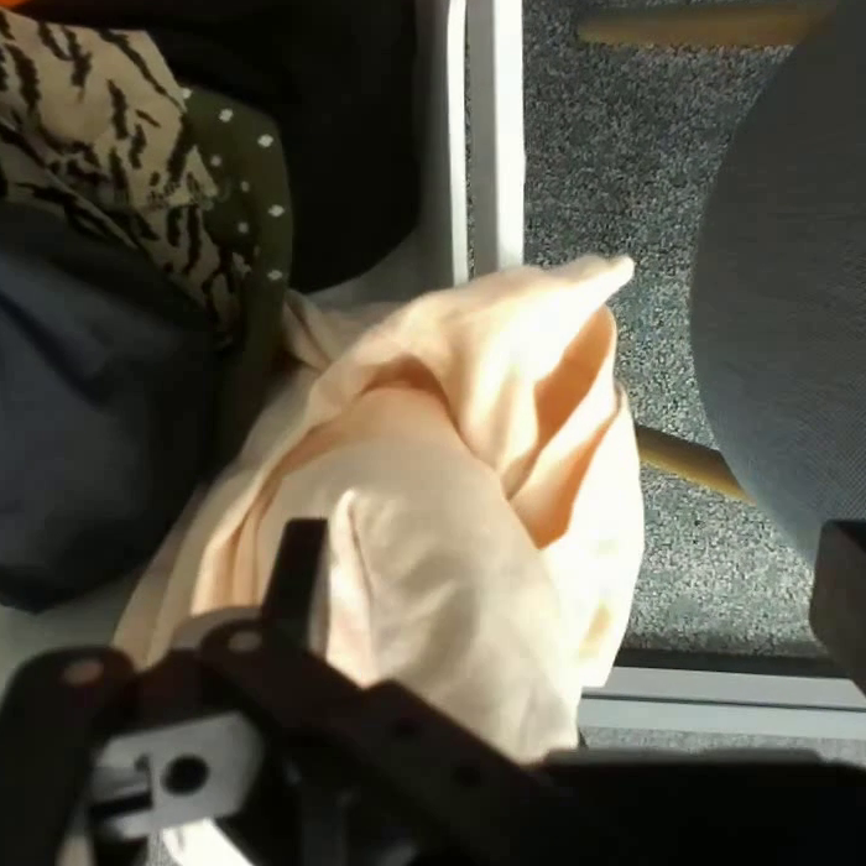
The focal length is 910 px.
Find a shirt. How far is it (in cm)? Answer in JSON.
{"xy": [439, 518], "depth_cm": 18.6}
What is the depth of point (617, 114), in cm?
96.0
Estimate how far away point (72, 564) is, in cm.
28.6
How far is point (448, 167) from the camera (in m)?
0.267
